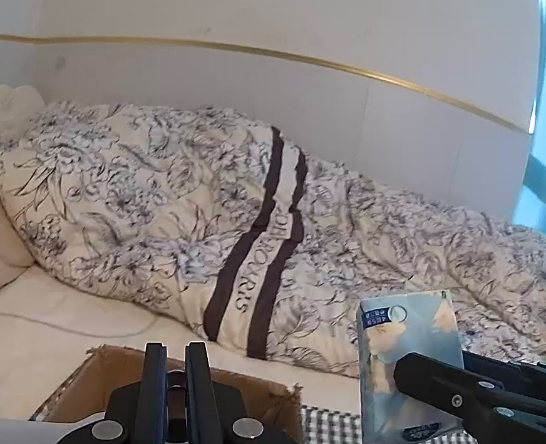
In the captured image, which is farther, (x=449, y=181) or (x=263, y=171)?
(x=449, y=181)

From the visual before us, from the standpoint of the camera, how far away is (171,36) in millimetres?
1290

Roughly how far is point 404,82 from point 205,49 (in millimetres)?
717

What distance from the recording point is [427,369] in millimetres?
148

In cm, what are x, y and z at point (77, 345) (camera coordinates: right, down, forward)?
(-31.3, 20.2, 54.8)

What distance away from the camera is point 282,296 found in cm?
72.1

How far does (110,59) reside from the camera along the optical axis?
1312mm

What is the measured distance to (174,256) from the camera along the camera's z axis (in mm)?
700

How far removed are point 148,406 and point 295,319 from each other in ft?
2.020

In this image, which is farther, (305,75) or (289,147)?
(305,75)

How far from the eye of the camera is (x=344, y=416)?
542 mm

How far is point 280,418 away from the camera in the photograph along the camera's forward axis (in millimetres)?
374

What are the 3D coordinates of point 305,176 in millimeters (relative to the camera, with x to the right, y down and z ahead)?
(90, -123, 1050)

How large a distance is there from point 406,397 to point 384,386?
12mm

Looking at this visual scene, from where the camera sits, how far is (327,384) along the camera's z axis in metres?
0.621

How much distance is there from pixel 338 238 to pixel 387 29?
31.91 inches

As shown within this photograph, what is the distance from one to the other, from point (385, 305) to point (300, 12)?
4.324 ft

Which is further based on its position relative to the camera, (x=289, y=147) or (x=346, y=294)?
(x=289, y=147)

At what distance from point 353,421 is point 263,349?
0.205 m

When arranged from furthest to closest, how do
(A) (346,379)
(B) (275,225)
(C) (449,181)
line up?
(C) (449,181) > (B) (275,225) > (A) (346,379)

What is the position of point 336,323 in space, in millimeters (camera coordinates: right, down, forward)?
(121, 180, 686)

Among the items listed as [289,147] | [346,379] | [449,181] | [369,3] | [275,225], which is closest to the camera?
[346,379]

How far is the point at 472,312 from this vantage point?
2.612ft
